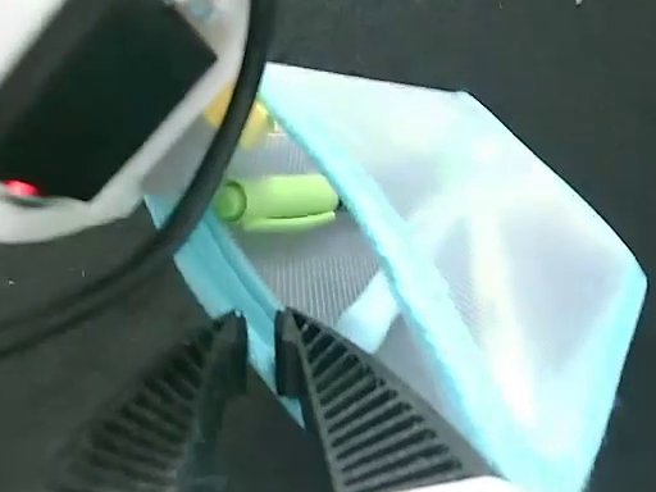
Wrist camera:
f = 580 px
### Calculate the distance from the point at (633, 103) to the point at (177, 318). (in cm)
Around 27.3 cm.

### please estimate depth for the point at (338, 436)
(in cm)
Around 9.5 cm.

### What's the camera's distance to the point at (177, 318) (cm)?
Around 23.2 cm.

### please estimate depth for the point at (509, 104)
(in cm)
Around 31.9 cm.

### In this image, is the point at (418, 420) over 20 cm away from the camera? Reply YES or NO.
NO.

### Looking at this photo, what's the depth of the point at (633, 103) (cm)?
Around 33.2 cm.

